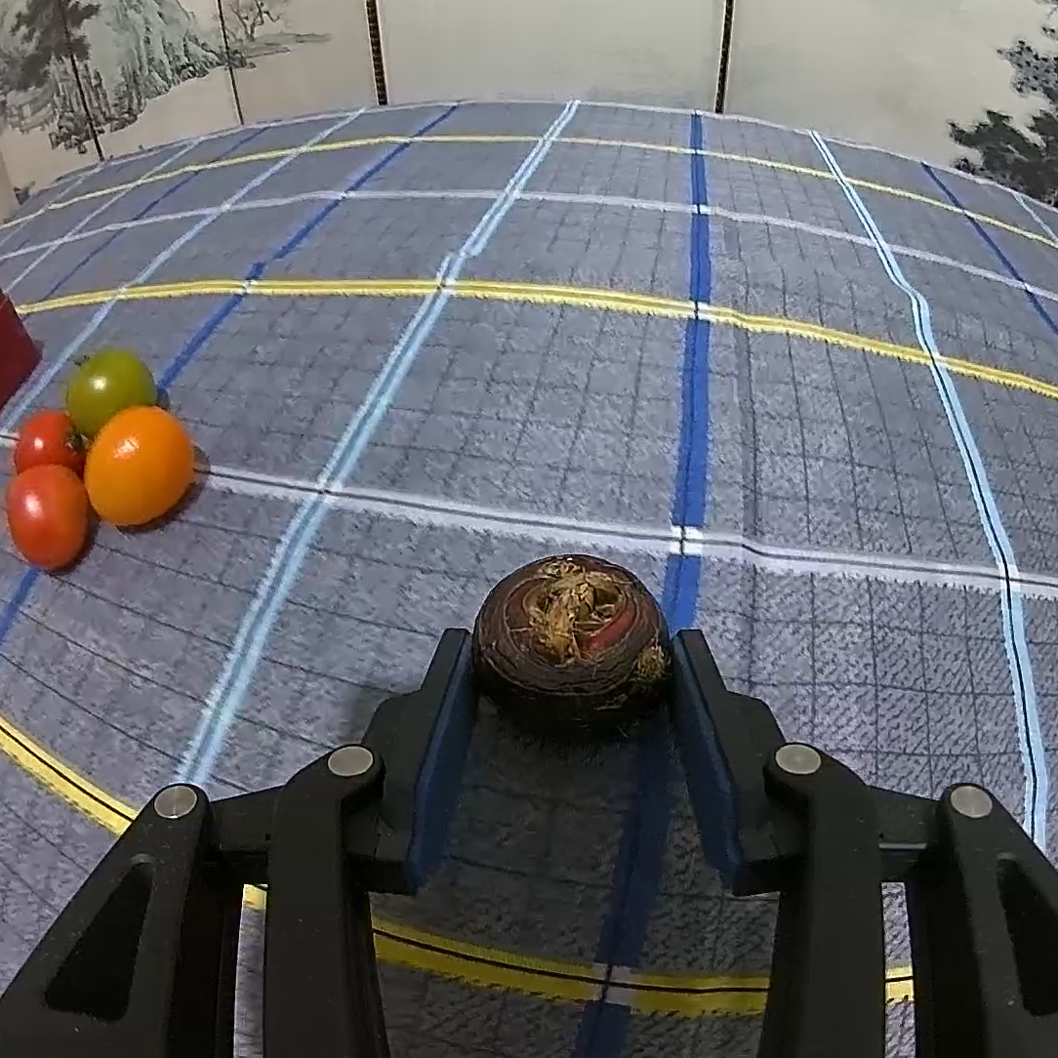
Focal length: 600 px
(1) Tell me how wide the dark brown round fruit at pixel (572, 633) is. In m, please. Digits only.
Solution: 0.036
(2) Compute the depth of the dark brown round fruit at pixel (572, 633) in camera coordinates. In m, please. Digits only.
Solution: 0.105
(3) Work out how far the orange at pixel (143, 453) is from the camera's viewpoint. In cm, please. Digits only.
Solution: 14.4
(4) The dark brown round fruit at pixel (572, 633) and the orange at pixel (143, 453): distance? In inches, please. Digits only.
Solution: 5.4
